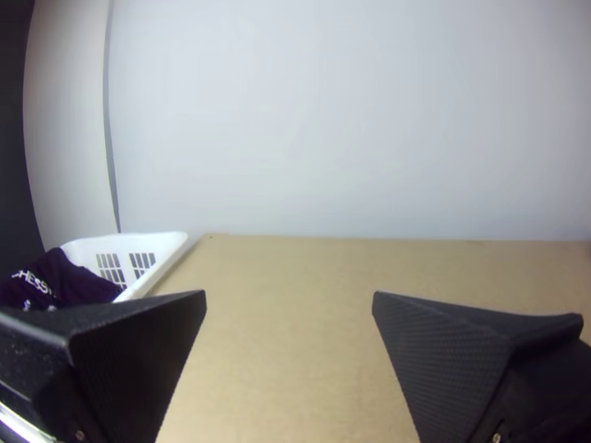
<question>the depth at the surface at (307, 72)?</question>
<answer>Roughly 57.9 centimetres</answer>
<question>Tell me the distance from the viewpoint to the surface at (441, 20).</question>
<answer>Roughly 48.8 centimetres</answer>
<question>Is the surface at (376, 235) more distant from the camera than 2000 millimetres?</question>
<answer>No</answer>
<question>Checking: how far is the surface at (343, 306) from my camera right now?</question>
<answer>Roughly 35.6 centimetres</answer>
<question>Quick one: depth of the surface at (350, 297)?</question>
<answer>Roughly 37.6 centimetres</answer>
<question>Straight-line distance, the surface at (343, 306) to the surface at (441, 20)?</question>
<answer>Roughly 68.0 centimetres</answer>
